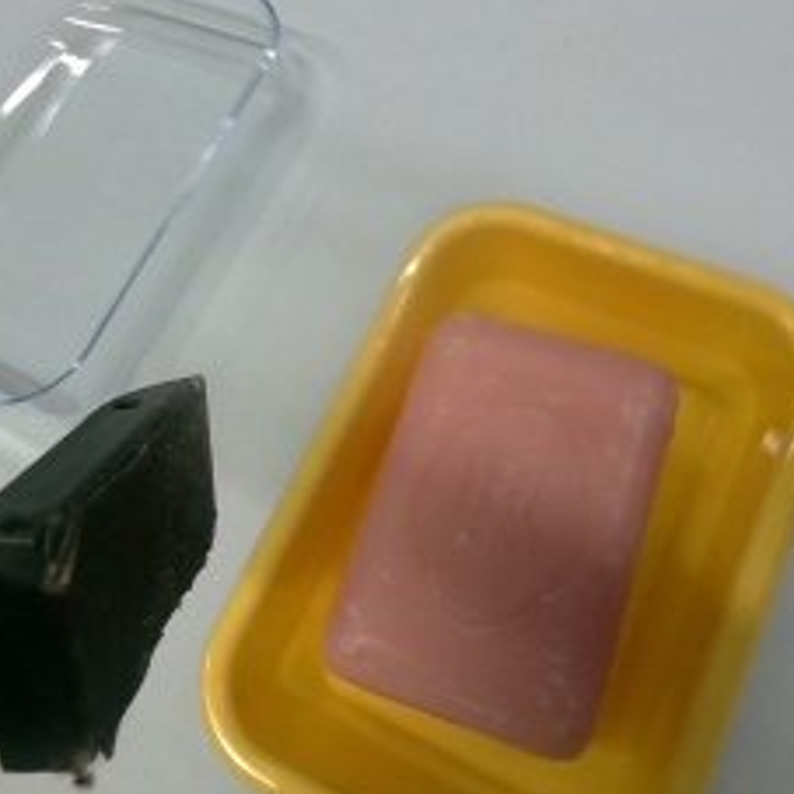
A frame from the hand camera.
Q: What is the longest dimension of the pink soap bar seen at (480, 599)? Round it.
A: 7 centimeters.
